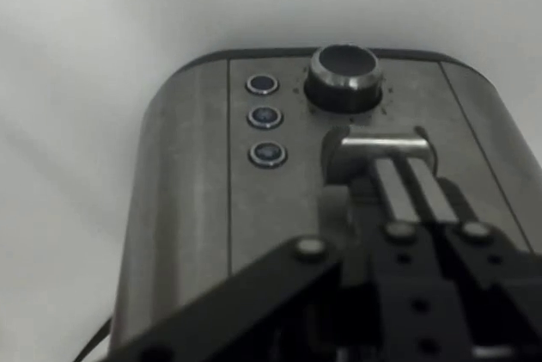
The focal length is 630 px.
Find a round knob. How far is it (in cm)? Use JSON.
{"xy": [344, 77], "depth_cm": 19.9}
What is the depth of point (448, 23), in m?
0.254
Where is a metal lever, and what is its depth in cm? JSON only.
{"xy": [382, 144], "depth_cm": 17.4}
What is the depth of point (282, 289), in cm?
10.8
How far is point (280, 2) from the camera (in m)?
0.245
